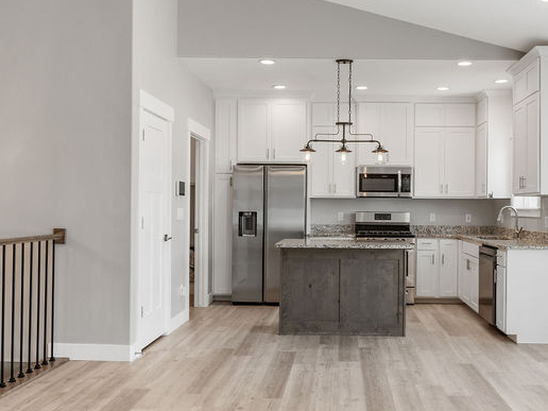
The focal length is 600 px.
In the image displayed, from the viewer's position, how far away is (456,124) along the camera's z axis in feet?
24.3

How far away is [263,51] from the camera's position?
571cm

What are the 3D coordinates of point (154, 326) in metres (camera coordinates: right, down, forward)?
(-1.01, 1.04, 5.26)

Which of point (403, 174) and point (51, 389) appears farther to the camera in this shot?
point (403, 174)

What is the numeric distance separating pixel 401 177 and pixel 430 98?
107 cm

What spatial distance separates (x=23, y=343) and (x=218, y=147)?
3439mm

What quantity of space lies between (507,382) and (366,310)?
171cm

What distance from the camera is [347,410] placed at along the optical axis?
3.45m

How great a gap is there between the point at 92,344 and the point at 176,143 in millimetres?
2093

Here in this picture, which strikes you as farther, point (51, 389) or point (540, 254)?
point (540, 254)

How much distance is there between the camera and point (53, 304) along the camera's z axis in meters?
4.74

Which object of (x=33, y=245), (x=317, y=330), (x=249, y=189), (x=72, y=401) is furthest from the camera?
(x=249, y=189)

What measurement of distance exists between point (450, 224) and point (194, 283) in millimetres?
3370

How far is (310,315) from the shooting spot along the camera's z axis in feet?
18.2

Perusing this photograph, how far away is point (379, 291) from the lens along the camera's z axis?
5460 mm

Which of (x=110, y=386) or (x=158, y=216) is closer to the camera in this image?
(x=110, y=386)

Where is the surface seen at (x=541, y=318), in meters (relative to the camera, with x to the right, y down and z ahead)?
(2.38, 1.00, 5.10)

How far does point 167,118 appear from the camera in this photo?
18.1 feet

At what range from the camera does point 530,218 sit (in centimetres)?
612

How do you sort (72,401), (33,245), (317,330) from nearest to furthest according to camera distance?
(72,401), (33,245), (317,330)

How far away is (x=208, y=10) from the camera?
18.9 ft

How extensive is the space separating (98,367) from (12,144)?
1823 millimetres

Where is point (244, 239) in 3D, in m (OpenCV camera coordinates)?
(-0.33, 0.41, 7.24)
